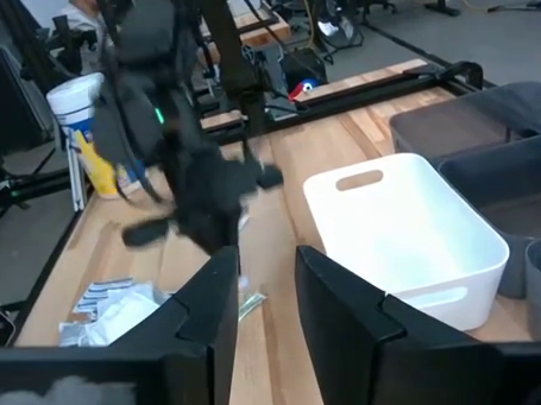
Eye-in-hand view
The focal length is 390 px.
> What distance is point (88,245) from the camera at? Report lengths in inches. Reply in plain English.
The depth of point (88,245) is 23.7 inches.
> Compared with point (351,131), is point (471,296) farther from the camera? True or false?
False
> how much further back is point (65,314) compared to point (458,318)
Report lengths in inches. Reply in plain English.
Behind point (458,318), at a greater camera distance, sits point (65,314), by 5.7 inches.
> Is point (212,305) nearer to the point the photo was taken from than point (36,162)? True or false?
True
